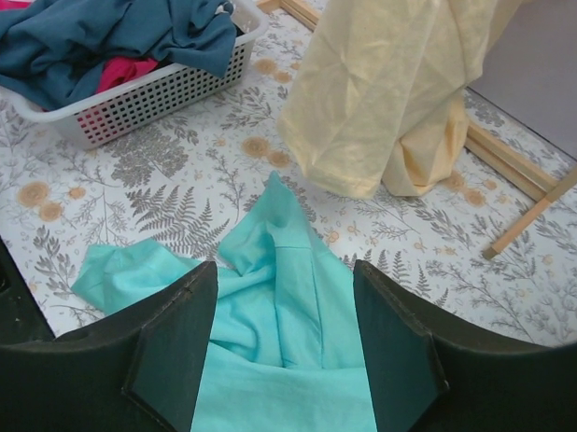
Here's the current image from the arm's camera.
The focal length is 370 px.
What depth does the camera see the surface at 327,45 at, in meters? 0.261 m
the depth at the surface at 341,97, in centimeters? 26.8 cm
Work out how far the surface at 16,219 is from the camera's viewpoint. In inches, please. 18.2 in
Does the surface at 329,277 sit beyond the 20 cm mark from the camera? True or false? true
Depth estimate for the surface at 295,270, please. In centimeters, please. 37.3 cm
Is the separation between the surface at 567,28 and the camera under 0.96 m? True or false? true
